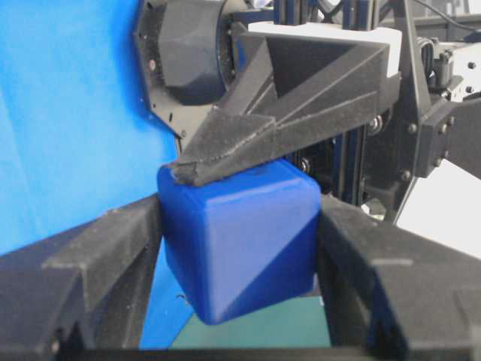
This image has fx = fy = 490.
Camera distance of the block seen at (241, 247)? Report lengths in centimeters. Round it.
13 centimeters
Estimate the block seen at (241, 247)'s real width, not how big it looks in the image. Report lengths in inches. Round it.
2 inches
